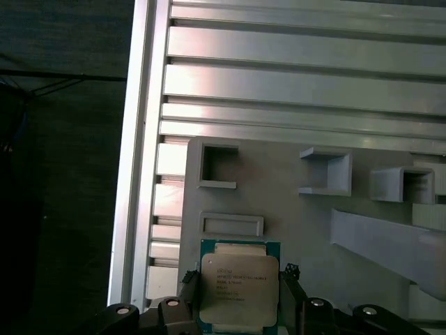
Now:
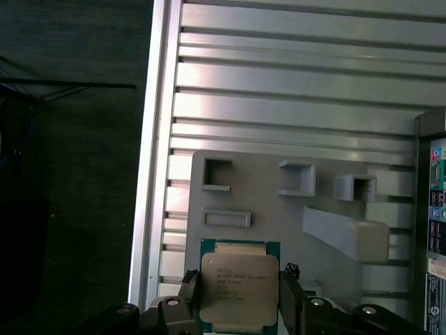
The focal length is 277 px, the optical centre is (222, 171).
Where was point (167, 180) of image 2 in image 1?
[156, 175]
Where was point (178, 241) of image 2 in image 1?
[169, 254]
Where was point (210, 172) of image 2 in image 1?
[210, 164]
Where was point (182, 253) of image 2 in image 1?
[175, 269]
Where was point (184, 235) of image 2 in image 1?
[177, 246]
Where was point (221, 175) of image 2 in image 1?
[224, 168]
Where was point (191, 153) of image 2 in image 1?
[186, 141]
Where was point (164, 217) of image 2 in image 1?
[152, 223]
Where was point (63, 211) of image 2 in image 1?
[56, 212]
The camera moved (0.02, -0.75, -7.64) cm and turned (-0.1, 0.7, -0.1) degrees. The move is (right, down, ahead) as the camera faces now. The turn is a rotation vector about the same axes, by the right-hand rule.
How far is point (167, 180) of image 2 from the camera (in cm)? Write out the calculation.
Match in image 1: (156, 175)
Lens distortion: small
Without the rotation = (156, 175) rotated by (0.1, -0.7, 0.1) degrees = (152, 174)
Disparity in x = 152 − 167 = -15 px
Pixels from centre = 152 − 222 = -70 px
Depth = (focal length × move right − pixels from centre × move ahead) / disparity = (277 × 0.02 − (-70) × (-7.64)) / (-15) = (5.54 − 534.8) / (-15) = -529.26 / (-15) = 35.3 cm
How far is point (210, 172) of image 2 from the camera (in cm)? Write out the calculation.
Match in image 1: (210, 164)
Lens distortion: small
Without the rotation = (210, 164) rotated by (0.1, -0.7, 0.1) degrees = (207, 163)
Disparity in y = 163 − 172 = -9 px, too small to triangulate
Depth by eye ≈ 34.1 cm
